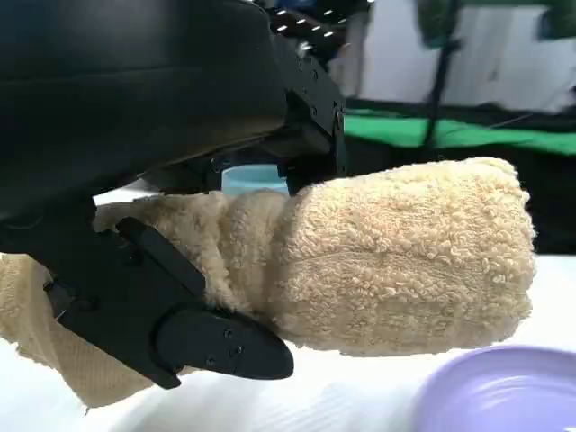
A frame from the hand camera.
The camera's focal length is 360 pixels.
(1) How far from the camera would you say the point at [330, 292] is? Report lengths in centimetres.
Solution: 9.4
(2) How far from the camera would you say the point at [262, 400] is? Report lengths in centimetres.
Solution: 21.8
(3) How far from the camera would you say the point at [247, 268] is? Report lengths in centimetres.
Solution: 9.8
(4) How far from the camera would you say the point at [379, 403] is? Report lengths in centimetres.
Solution: 21.9
(5) How far from the camera would you say the point at [392, 415] is? Report lengths in centimetres.
Solution: 21.2
